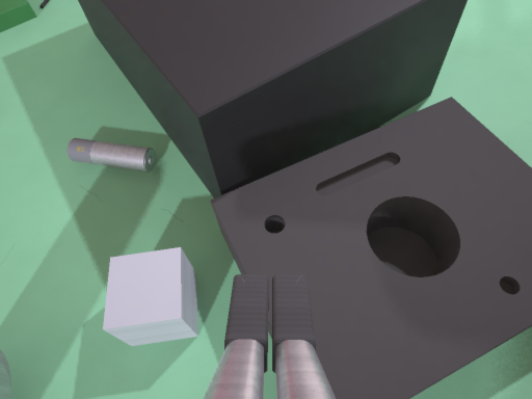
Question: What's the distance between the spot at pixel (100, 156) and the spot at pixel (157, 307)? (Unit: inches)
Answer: 4

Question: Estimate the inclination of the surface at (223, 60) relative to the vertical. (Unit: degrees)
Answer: 90

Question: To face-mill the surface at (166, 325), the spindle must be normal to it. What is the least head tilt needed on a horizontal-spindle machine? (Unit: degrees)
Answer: 1

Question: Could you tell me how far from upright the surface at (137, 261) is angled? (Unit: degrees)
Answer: 90

